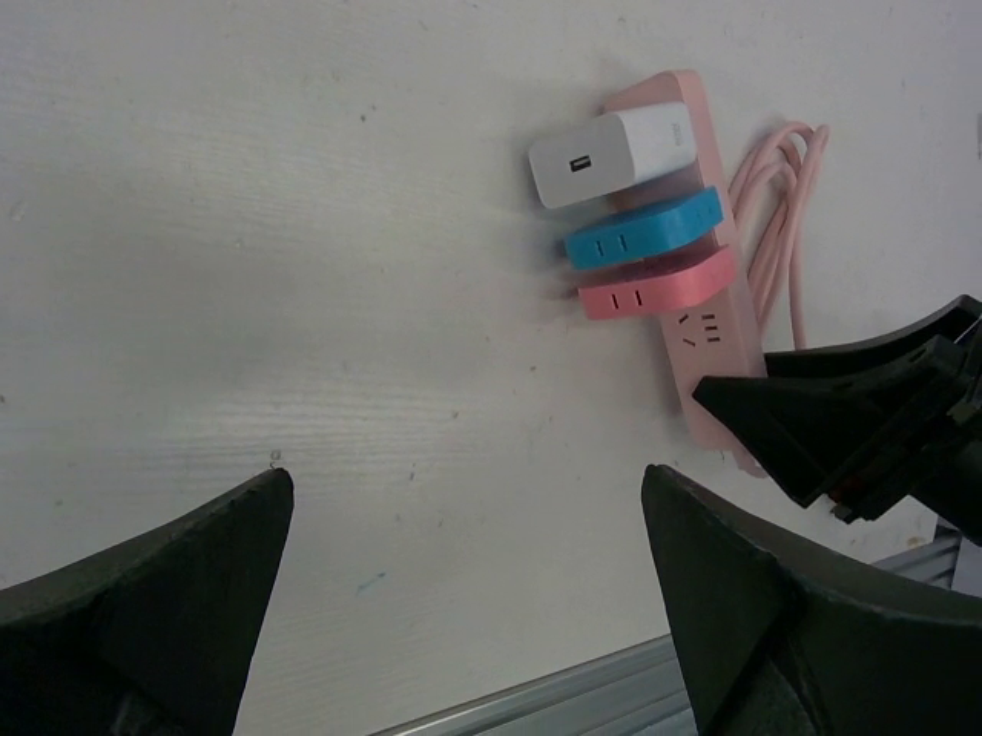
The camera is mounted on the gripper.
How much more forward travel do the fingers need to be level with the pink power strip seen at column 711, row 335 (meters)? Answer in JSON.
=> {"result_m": 0.143}
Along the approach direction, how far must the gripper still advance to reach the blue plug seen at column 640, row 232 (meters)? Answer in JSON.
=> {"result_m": 0.141}
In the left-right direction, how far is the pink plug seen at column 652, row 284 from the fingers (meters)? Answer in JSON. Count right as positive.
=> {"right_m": 0.078}
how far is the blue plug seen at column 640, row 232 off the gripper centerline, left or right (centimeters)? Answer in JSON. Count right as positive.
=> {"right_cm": 7.1}
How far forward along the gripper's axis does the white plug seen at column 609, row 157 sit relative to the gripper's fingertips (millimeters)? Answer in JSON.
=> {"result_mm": 159}
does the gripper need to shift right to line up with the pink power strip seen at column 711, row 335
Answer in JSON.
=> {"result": true}
